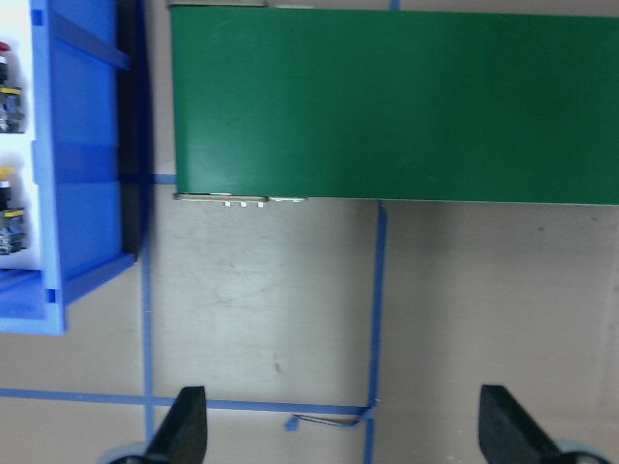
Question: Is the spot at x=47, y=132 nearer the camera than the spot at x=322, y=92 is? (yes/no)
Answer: yes

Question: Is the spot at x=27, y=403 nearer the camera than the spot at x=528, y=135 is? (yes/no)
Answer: no

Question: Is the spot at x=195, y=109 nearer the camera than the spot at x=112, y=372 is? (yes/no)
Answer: yes

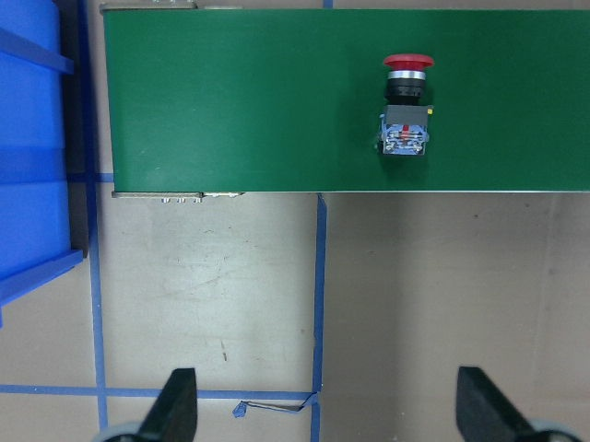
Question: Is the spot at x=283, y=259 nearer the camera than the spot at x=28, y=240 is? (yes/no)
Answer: no

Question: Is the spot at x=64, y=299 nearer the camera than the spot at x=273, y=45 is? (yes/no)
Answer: no

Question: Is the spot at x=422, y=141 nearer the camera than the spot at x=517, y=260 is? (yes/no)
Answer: yes

